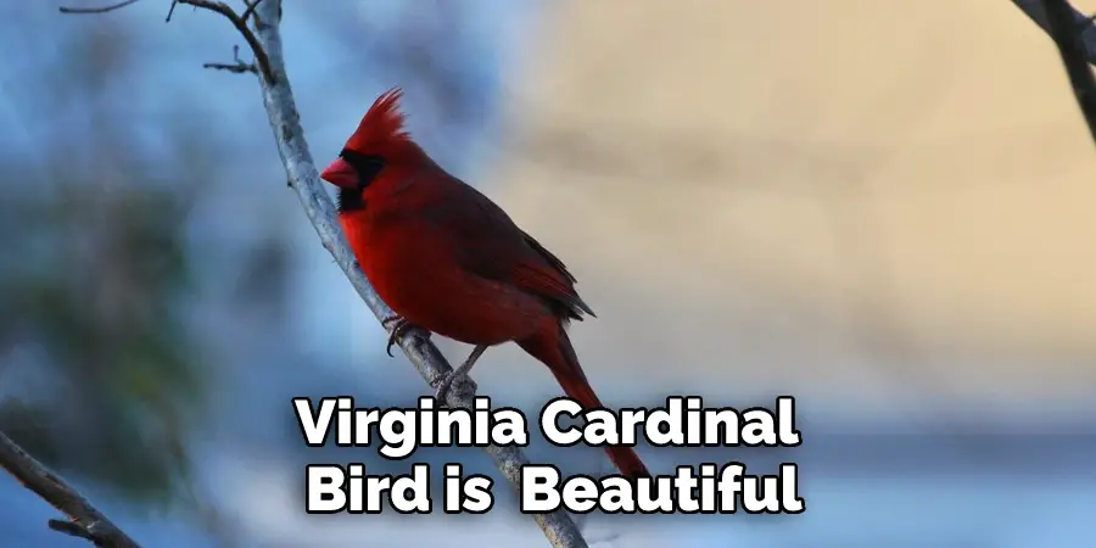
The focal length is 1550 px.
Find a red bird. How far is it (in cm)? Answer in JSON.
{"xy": [456, 259], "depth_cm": 74.0}
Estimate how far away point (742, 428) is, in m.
0.75
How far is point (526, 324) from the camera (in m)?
0.76
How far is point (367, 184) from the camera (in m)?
0.73
